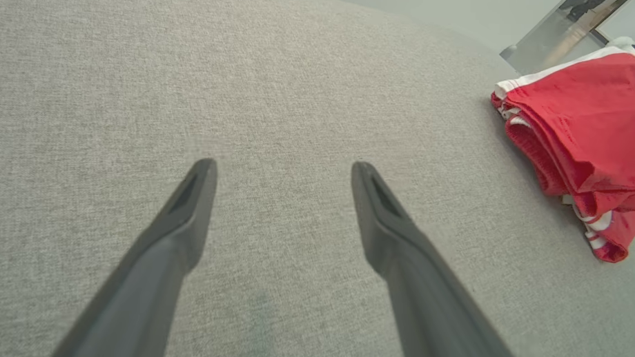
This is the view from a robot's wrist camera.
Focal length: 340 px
The garment at (x=605, y=130) vs the spot at pixel (x=184, y=84): how much deeper into the scene is the first? Reply in plain English. I'd say 0.119 m.
Figure out whether the spot at pixel (x=469, y=46) or the spot at pixel (x=276, y=293) is nearer the camera. Reply in plain English. That's the spot at pixel (x=276, y=293).
Estimate the distance that separates the spot at pixel (x=184, y=84) and the garment at (x=605, y=130). Reply in plain English. Roughly 0.367 m.
Between the spot at pixel (x=183, y=13) and the spot at pixel (x=101, y=264), which is nearer the lens? Reply in plain English. It's the spot at pixel (x=101, y=264).
Is the spot at pixel (x=121, y=282) nearer the camera than the spot at pixel (x=344, y=194) is? Yep
